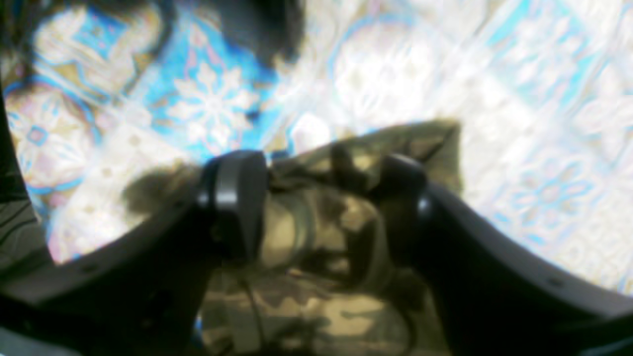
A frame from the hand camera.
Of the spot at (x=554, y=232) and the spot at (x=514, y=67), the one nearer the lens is the spot at (x=514, y=67).
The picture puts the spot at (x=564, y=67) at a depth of 19.8 cm.
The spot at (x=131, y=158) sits 19.7 cm from the camera.
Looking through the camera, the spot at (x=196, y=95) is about 18.8 cm away.
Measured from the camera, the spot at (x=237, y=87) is 18.9 cm away.
